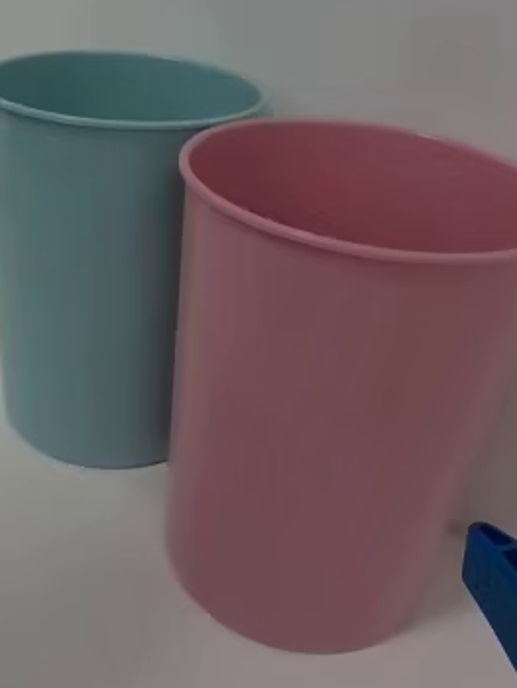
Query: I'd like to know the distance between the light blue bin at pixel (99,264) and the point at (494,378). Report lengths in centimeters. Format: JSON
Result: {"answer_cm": 20.2}
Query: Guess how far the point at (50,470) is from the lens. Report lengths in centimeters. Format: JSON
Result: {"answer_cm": 47.2}
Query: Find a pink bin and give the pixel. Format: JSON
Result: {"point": [344, 380]}
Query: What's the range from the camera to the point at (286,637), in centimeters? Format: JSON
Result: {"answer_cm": 38.5}
